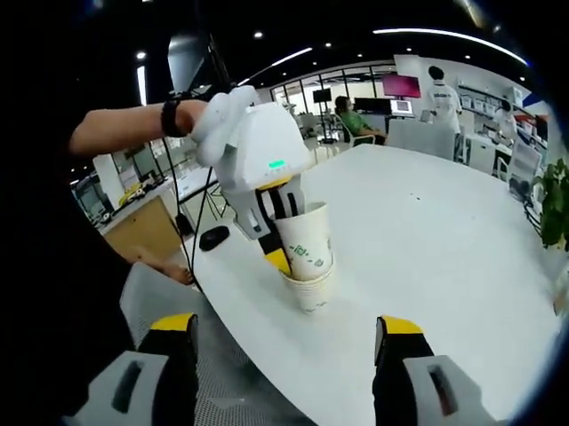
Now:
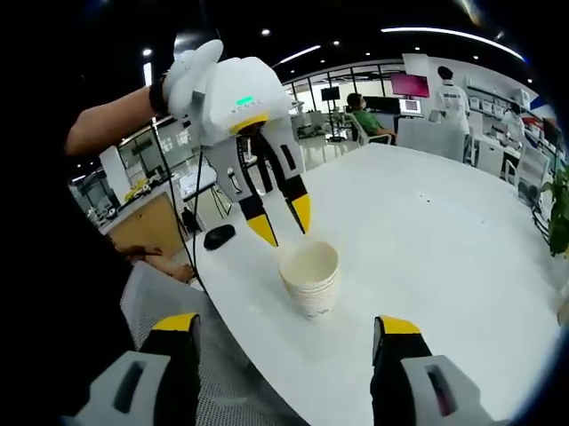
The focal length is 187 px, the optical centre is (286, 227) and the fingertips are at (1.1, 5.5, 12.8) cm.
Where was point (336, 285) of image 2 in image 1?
[332, 280]
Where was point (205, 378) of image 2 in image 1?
[203, 377]
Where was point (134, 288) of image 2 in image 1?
[133, 289]
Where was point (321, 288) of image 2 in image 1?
[317, 284]
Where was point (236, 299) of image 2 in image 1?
[232, 298]
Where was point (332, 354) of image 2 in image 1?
[330, 347]
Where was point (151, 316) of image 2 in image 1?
[150, 316]
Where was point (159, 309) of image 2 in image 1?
[157, 309]
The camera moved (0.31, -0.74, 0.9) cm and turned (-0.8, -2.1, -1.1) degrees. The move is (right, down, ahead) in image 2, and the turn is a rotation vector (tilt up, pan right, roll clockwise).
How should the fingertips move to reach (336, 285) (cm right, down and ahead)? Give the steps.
In image 1: (332, 280)
Lens distortion: small
With the camera's turn undone = (332, 280) rotated by (0.8, 2.1, 1.1) degrees = (338, 279)
Parallax in y = 279 - 285 = -6 px, too small to triangulate
Depth ≈ 23.1 cm
Right of the camera ≈ 6.6 cm
Down from the camera ≈ 7.5 cm
From the fingertips = (right, down, depth) - fingertips = (6.6, 7.5, 23.1) - (1.1, 5.5, 12.8) = (5.5, 2.0, 10.3) cm
Is that point where the fingertips would close? no
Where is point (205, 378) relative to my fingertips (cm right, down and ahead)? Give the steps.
In image 1: (203, 377)
Lens distortion: too large to triangulate
Depth ≈ 18.3 cm
Right of the camera ≈ -11.5 cm
Down from the camera ≈ 21.6 cm
From the fingertips = (right, down, depth) - fingertips = (-11.5, 21.6, 18.3) - (1.1, 5.5, 12.8) = (-12.6, 16.1, 5.5) cm
Is that point where the fingertips would close? no
